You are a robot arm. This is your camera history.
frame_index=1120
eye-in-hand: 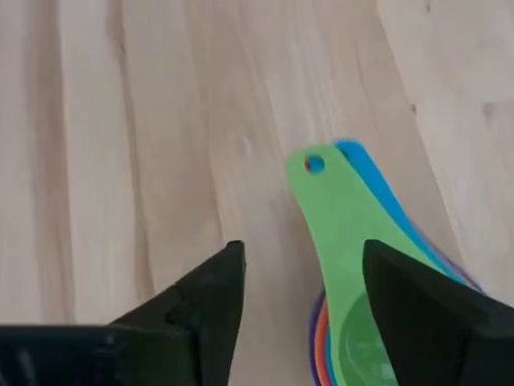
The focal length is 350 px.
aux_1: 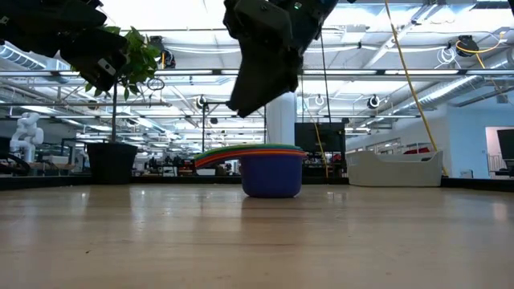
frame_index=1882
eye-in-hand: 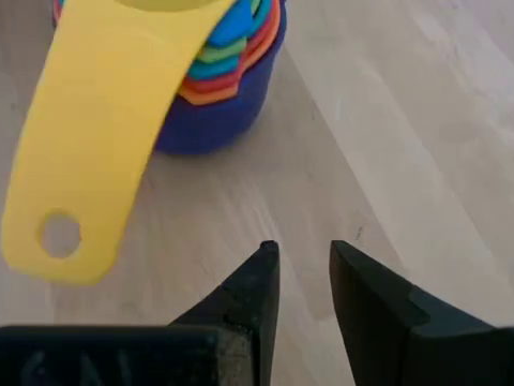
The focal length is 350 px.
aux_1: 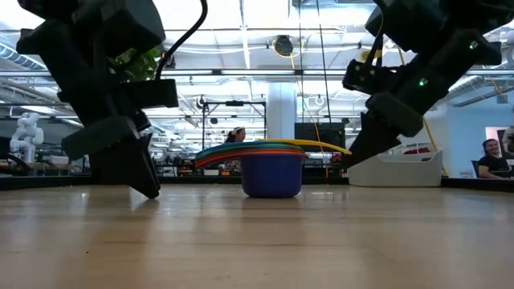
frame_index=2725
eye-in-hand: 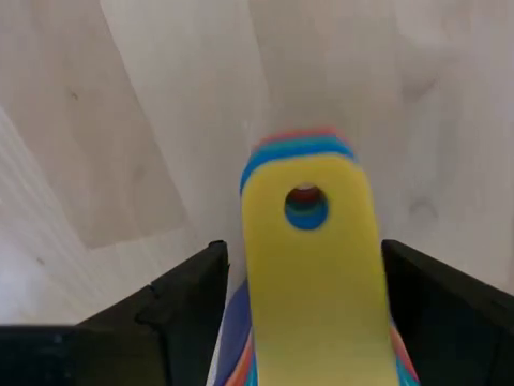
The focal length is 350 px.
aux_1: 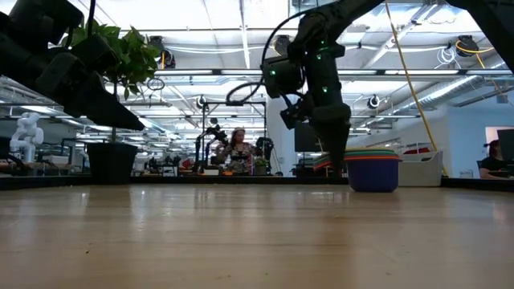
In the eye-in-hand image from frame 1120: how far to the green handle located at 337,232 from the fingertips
~4.5 cm
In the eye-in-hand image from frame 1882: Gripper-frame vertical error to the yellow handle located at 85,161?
Up: 3.3 cm
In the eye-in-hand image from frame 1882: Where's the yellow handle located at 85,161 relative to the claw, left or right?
Left
